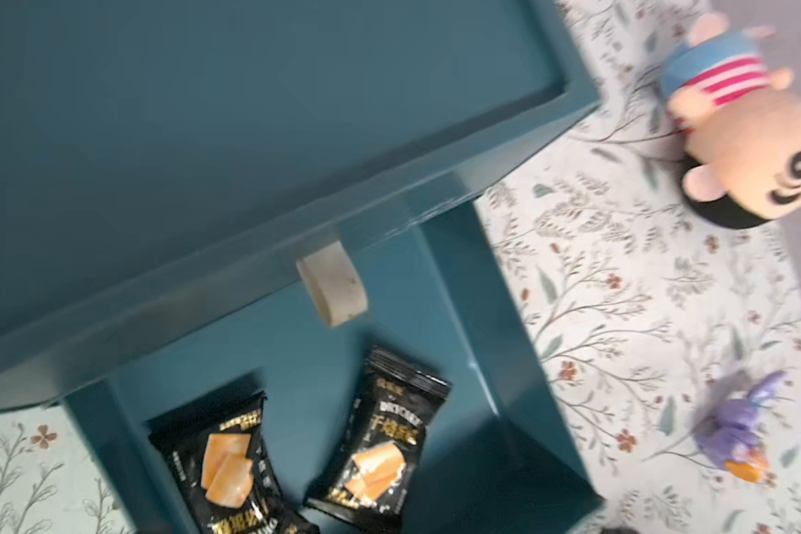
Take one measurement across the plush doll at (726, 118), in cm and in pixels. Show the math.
Real size ≈ 16.3 cm
Edge pixels: (677, 47), (791, 211)
Size in the image = √((791 − 677)² + (211 − 47)²) = 200 px
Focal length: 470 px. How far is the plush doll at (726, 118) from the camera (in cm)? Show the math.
Depth = focal length × real size / size in the image = 470 × 16.3 / 200 = 38.3 cm
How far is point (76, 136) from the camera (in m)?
0.098
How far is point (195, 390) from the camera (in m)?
0.224
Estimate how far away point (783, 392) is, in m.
0.447
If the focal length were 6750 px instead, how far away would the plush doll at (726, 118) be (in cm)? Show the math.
Depth = focal length × real size / size in the image = 6750 × 16.3 / 200 = 550.1 cm
